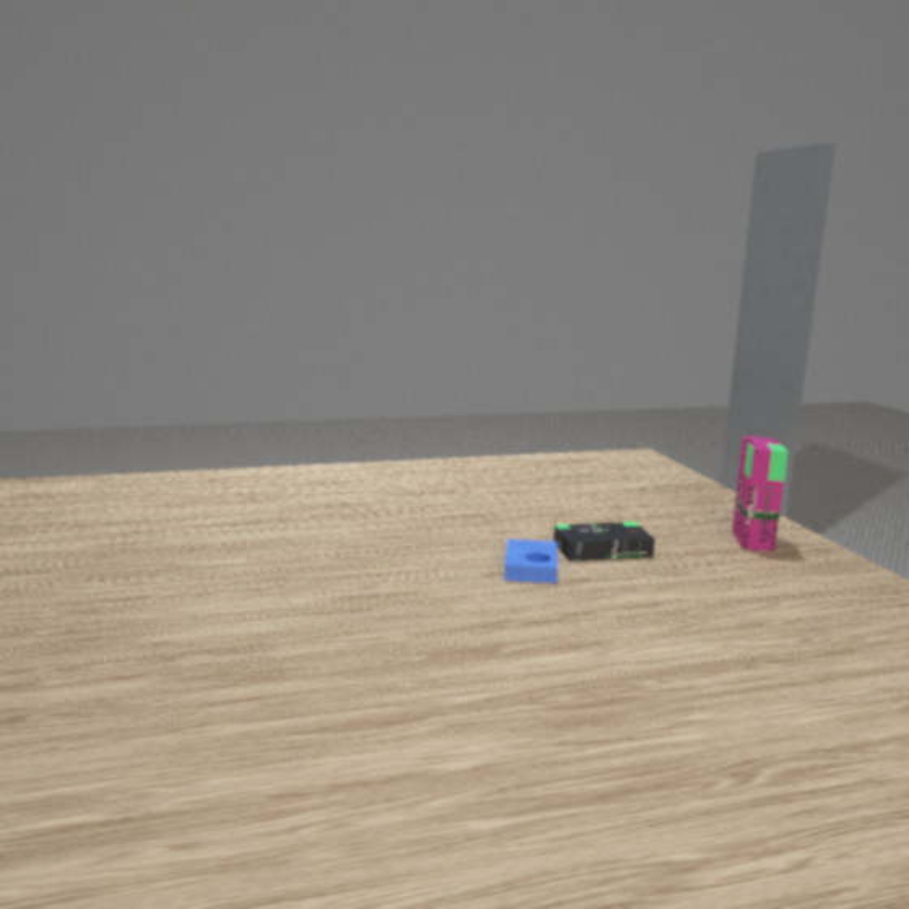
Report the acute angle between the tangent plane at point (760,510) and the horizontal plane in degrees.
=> 90
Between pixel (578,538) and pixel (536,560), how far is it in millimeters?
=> 63
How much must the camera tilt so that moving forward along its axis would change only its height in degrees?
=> 75
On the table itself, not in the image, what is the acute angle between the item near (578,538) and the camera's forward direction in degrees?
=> 80
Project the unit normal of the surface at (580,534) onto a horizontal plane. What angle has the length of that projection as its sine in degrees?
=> 2
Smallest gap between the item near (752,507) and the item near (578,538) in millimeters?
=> 117
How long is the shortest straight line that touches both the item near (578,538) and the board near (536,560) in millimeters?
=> 9
